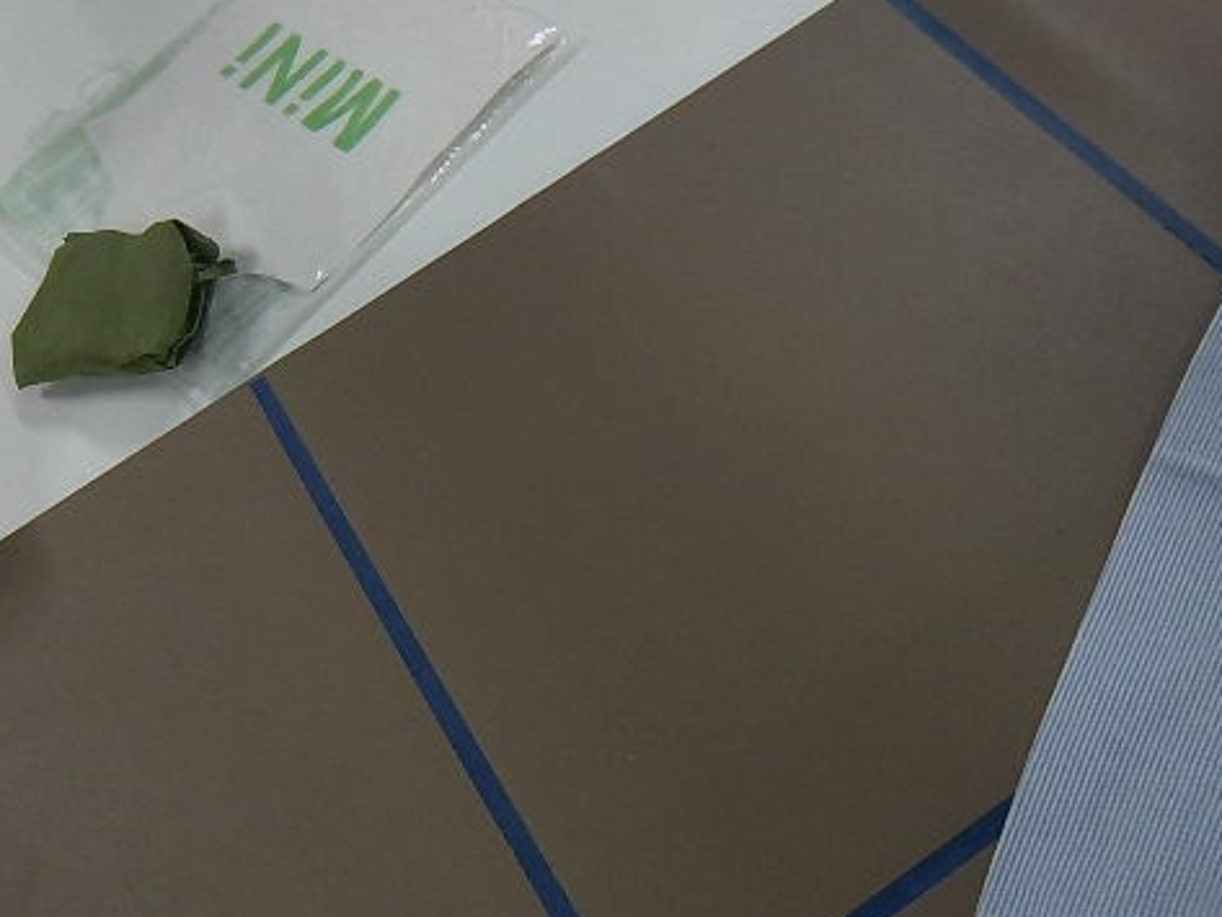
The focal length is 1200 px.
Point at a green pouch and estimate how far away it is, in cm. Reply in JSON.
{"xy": [112, 308], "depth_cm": 76.0}
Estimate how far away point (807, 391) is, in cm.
55.7
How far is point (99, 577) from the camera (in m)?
0.591
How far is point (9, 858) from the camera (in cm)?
53.4
